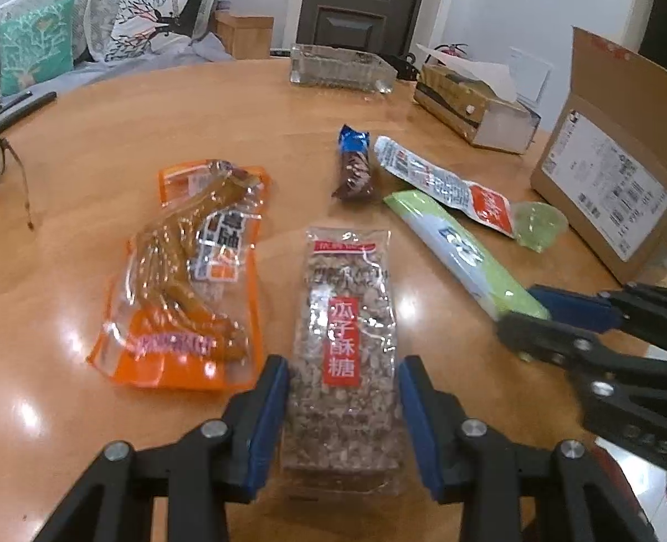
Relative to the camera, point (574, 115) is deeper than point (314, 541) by 5.4 in.
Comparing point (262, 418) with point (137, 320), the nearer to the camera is point (262, 418).
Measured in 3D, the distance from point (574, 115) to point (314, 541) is 13.6 in.
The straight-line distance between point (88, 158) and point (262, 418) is 11.0 in.
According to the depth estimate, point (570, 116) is 8.9 in from the camera.
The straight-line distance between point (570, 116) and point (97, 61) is 60.7 in.
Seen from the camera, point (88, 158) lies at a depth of 8.9 in.
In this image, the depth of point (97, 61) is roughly 36.5 in.
